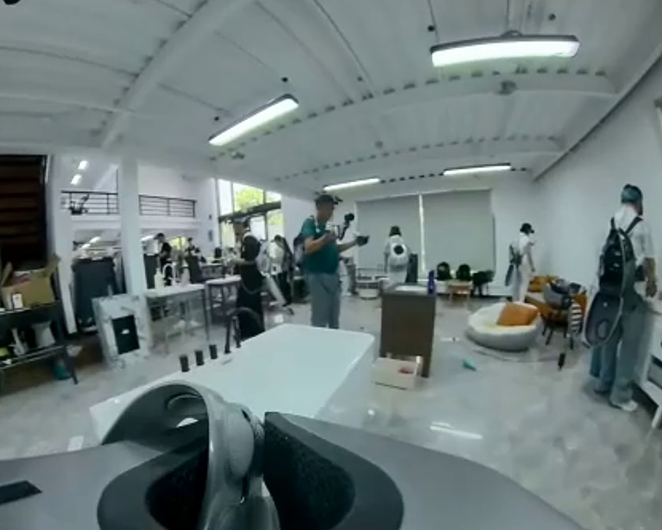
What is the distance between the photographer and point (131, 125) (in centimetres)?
212.4

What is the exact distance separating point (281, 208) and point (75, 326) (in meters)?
4.00

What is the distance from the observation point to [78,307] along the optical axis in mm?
1899

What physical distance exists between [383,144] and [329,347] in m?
3.67

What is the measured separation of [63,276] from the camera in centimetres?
176.6

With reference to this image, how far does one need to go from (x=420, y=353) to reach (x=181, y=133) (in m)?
3.82

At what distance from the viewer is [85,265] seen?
203.3cm

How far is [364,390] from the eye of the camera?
147.0cm

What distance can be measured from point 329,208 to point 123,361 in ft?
9.31

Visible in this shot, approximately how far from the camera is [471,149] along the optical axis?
3.87 meters

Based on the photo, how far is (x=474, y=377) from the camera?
6.321 ft

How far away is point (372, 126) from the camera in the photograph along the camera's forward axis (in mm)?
3384

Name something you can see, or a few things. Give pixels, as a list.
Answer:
- bathtub (268, 361)

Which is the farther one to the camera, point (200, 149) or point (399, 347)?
point (200, 149)

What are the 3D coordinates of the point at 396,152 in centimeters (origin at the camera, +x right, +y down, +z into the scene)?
(122.5, -200.8, 432.5)

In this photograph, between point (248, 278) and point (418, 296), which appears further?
point (248, 278)

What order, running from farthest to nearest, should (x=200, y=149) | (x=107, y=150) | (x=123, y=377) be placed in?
(x=200, y=149) > (x=107, y=150) > (x=123, y=377)

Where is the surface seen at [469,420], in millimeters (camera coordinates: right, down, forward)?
(988, 983, 1399)
